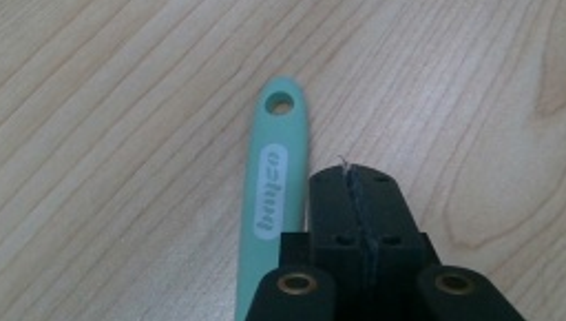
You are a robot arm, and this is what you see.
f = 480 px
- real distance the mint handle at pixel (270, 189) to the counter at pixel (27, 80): 8.6 centimeters.
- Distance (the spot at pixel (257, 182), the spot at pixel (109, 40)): 6.9 centimeters.
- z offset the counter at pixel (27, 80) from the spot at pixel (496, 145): 2.6 centimeters.
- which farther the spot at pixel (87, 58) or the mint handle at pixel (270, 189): The spot at pixel (87, 58).
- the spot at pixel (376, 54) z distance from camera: 13.7 centimeters.
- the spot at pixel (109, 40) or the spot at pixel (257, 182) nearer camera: The spot at pixel (257, 182).
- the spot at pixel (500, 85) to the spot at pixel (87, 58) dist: 12.1 centimeters.
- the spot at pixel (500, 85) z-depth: 12.9 centimeters.
